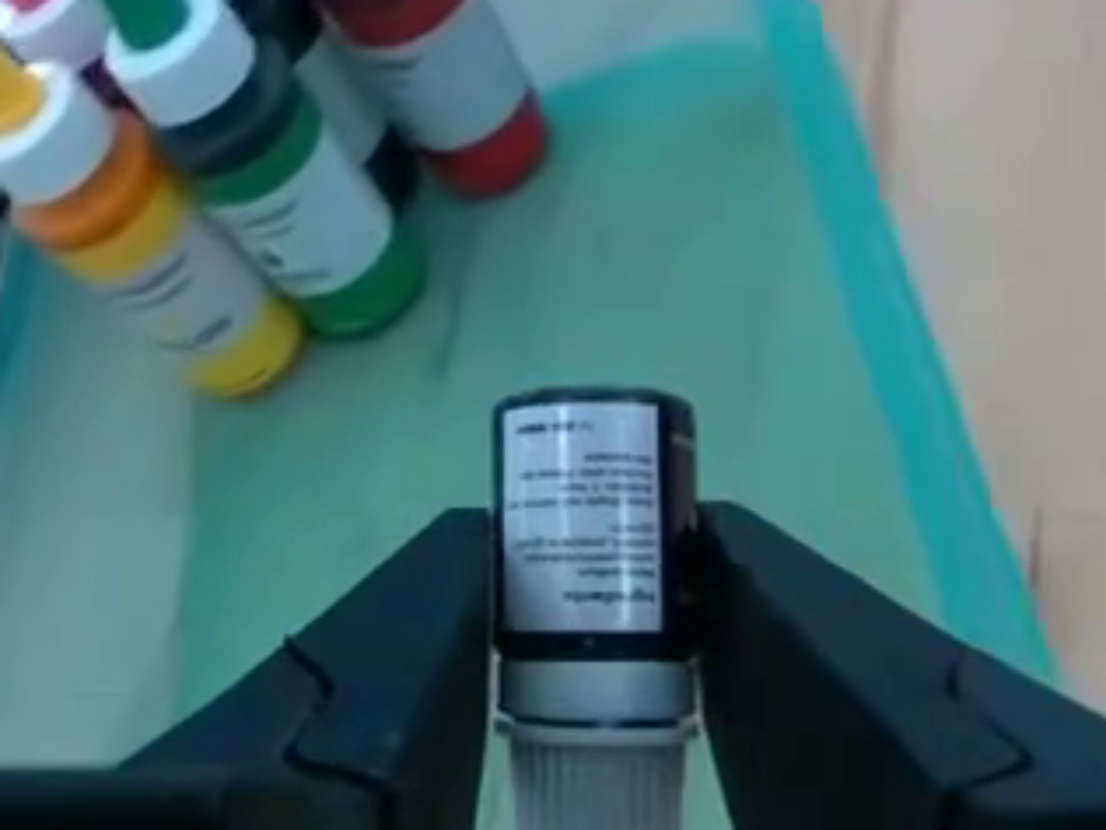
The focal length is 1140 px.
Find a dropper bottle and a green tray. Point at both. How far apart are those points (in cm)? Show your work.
Dropper bottle: at (61, 148), depth ≈ 22.7 cm
Green tray: at (173, 516), depth ≈ 28.5 cm
Gap in the image plane ≈ 8.2 cm
Depth gap = 28.5 − 22.7 = 5.8 cm
Total distance = √(gap in the image plane² + depth gap²) = √(8.2² + 5.8²) = 10.0 cm
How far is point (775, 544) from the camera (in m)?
0.096
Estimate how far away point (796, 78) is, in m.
0.285
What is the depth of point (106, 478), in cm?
29.9
